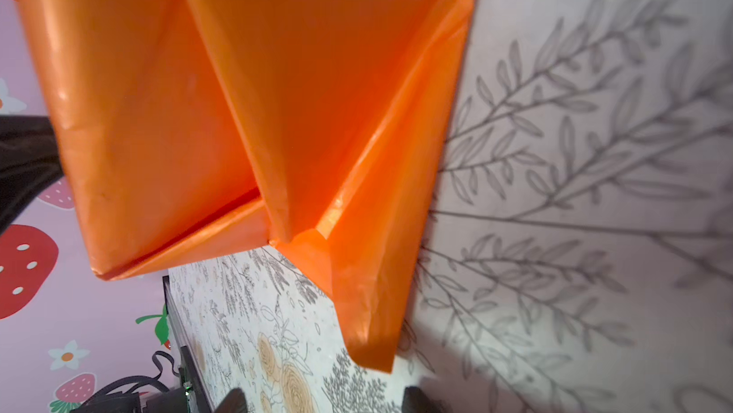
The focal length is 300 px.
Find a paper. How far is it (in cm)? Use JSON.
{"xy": [296, 90], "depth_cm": 6.4}
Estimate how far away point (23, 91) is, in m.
0.465
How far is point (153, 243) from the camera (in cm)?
11.2
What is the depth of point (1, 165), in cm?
9.3
